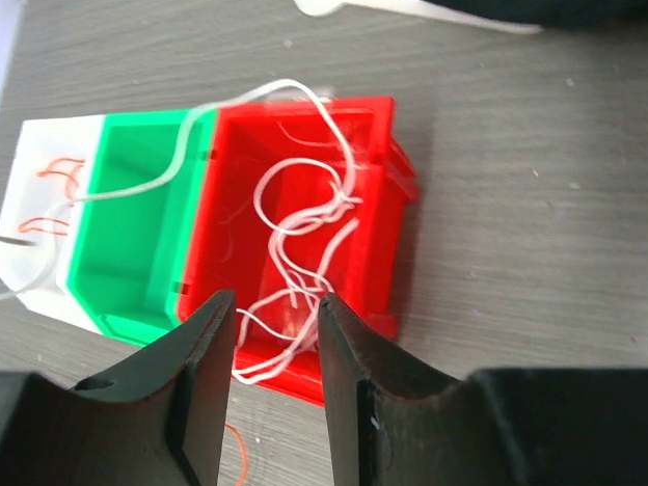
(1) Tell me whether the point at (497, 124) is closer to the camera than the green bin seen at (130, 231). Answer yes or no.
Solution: Yes.
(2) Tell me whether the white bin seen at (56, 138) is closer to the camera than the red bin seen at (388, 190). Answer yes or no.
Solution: No.
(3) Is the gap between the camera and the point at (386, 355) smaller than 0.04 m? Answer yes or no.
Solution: No.
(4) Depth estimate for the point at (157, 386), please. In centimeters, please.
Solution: Looks like 6.9 cm.
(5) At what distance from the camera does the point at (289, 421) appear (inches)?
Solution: It's 12.5 in away.
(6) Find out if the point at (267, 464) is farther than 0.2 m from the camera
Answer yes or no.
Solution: Yes.
